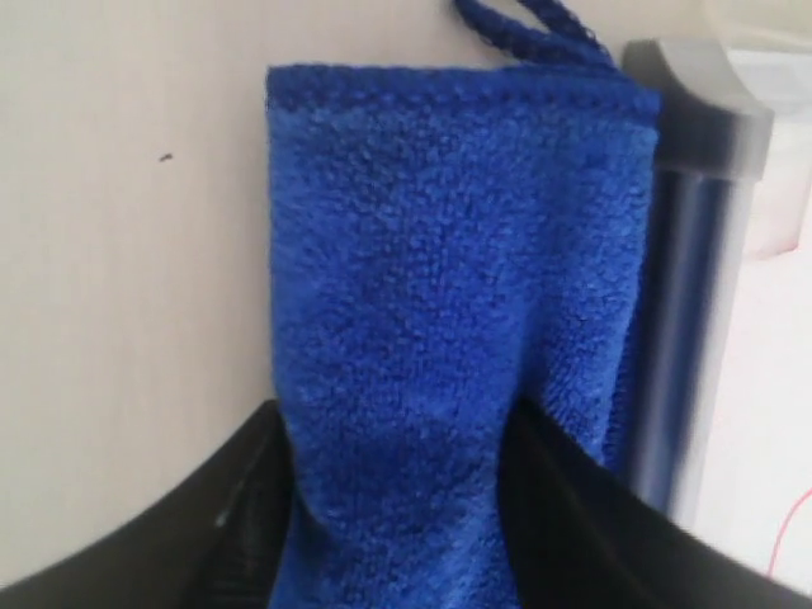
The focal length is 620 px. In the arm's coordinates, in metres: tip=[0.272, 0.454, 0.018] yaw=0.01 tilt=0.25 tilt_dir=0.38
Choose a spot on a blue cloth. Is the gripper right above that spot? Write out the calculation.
Blue cloth: pixel (458, 209)
Going straight down, the gripper lands at: (401, 444)
Error right in the image: about 0.003 m
Error up in the image: about 0.047 m
Image right, in the arm's axes = (cos(yaw), sin(yaw)) = (cos(0.01), sin(0.01)) = (1.000, 0.010)
Image up, in the arm's axes = (-sin(yaw), cos(yaw)) = (-0.010, 1.000)
Move = error right * image right + error up * image up = 0.003 * (1.000, 0.010) + 0.047 * (-0.010, 1.000) = (0.003, 0.047) m
Goal = tip + move = (0.272, 0.454) + (0.003, 0.047) = (0.275, 0.501) m
Length of the move = sqrt(0.003^2 + 0.047^2) = 0.047 m
Lined up (within 0.02 m)? 0.047 >= 0.02, so no
